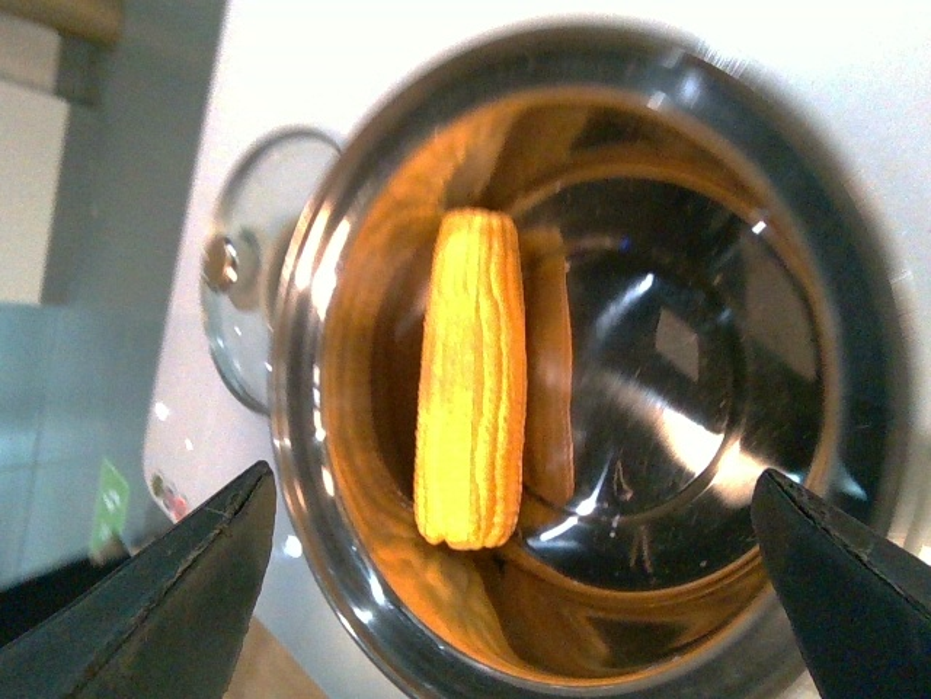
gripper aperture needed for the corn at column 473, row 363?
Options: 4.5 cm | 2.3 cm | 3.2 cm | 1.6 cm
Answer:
4.5 cm
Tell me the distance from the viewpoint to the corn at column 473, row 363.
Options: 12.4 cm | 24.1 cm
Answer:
24.1 cm
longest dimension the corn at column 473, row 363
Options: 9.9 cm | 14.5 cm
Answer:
14.5 cm
